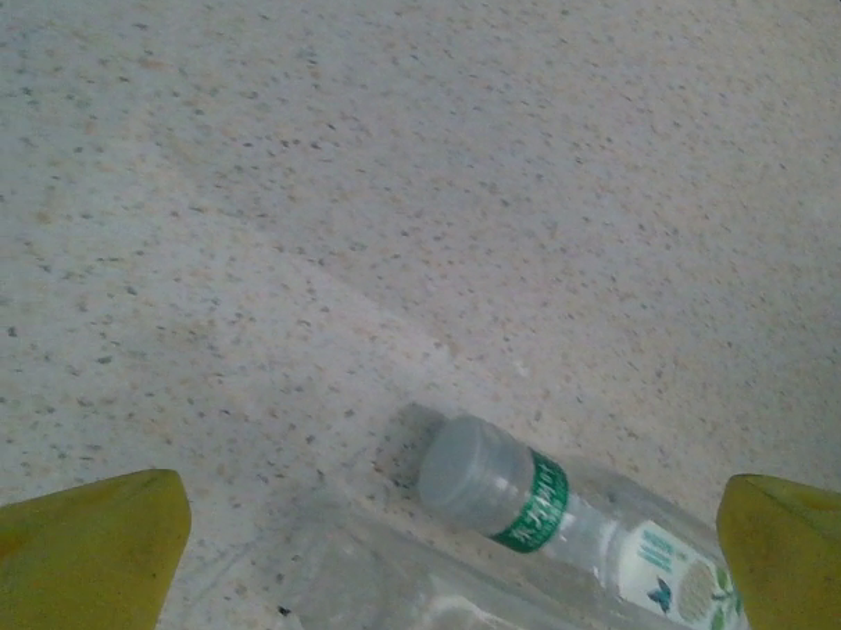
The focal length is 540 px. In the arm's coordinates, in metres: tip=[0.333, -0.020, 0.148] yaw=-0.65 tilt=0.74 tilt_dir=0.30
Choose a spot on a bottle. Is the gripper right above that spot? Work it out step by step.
Bottle: pixel (605, 546)
Spot straight below the gripper: (290, 420)
Offset right in the picture ≈ 0.111 m
Offset up in the picture ≈ -0.047 m
Picture right, in the arm's axes = (cos(yaw), sin(yaw)) = (cos(-0.65), sin(-0.65)) = (0.796, -0.605)
Picture up, in the arm's axes = (-sin(yaw), cos(yaw)) = (0.605, 0.796)
Move = offset right × picture right + offset up × picture up = 0.111 × (0.796, -0.605) + (-0.047) × (0.605, 0.796) = (0.060, -0.105) m
New position = tip + move = (0.333, -0.020) + (0.060, -0.105) = (0.393, -0.125) m
Length of the move = √(0.060² + (-0.105)²) = 0.121 m
Lined up (within 0.02 m)? 0.121 ≥ 0.02, so no
